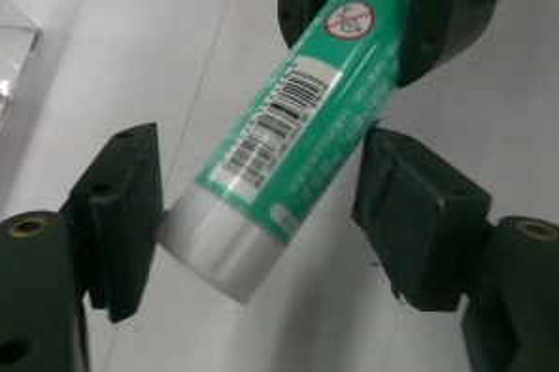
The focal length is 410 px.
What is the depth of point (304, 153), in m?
0.083
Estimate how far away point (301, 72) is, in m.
0.085
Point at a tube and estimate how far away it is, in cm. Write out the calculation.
Position in the image: (233, 219)
Opposite edges: (262, 90), (348, 155)
Size in the image = √((348 - 262)² + (155 - 90)²) = 108 px
Physical size ≈ 2.2 cm
Depth = focal length × physical size / size in the image = 410 × 2.2 / 108 = 8.4 cm
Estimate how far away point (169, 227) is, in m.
0.079
